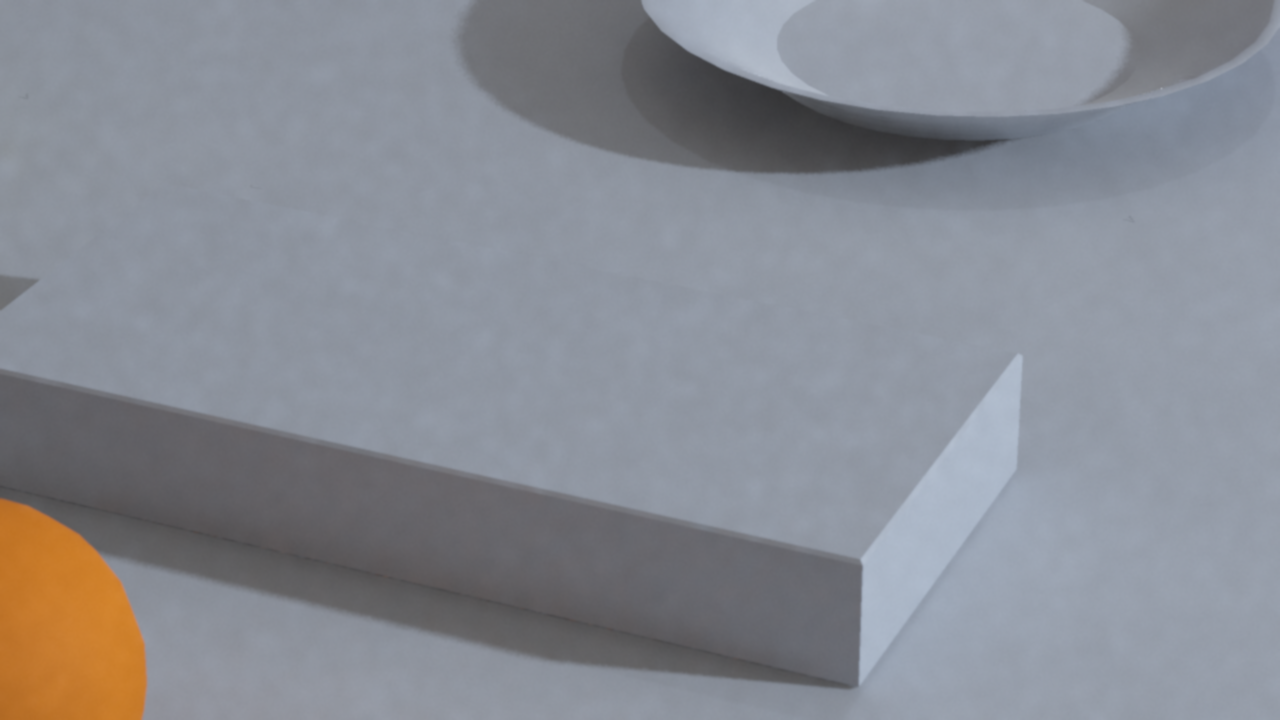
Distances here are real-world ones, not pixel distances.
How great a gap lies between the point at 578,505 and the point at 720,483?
0.03 m

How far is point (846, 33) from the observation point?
3.453ft

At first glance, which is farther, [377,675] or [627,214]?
[627,214]

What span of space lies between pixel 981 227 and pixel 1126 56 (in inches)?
4.12

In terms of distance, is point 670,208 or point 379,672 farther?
point 670,208

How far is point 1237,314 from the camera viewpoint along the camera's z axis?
917mm

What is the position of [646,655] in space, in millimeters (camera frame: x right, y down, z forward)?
(1, 59, 786)

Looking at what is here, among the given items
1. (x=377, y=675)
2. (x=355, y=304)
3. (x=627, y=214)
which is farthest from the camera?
(x=627, y=214)

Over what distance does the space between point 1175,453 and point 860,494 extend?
0.10 meters

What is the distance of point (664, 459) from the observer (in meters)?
0.80

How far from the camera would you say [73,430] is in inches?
32.61

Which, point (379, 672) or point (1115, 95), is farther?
point (1115, 95)

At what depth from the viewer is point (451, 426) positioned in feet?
2.65

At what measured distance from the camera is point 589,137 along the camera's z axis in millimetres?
1003

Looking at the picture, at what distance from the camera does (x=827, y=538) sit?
0.77m

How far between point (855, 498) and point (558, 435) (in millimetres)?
64

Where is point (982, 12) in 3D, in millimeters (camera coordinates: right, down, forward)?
(92, -93, 1065)

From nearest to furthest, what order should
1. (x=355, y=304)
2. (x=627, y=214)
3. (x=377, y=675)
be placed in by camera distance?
(x=377, y=675) → (x=355, y=304) → (x=627, y=214)

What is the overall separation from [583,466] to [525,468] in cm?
1.2

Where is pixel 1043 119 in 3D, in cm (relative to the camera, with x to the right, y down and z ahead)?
(10.0, -5.9, 98.0)

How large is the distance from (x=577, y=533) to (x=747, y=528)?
3.6 cm

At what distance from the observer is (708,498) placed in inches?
30.80

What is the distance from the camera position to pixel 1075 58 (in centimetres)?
103.8
